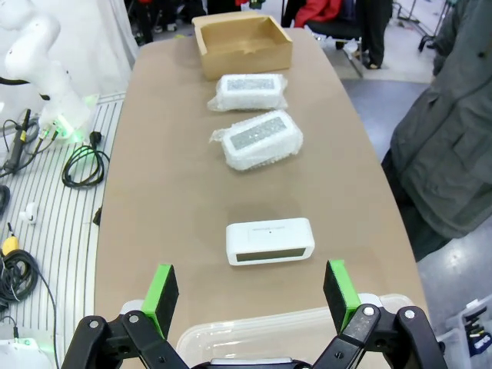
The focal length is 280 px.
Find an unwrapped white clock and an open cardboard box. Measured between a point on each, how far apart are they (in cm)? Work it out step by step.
Unwrapped white clock: at (270, 241), depth ≈ 41.1 cm
Open cardboard box: at (241, 44), depth ≈ 81.0 cm
Difference in the image plane ≈ 54.4 cm
Depth difference = 81.0 - 41.1 = 39.9 cm
Straight-line distance = sqrt(difference in the image plane^2 + depth difference^2) = sqrt(54.4^2 + 39.9^2) = 67.5 cm
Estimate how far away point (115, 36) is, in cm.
162.0
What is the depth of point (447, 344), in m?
1.01
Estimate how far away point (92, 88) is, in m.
1.81
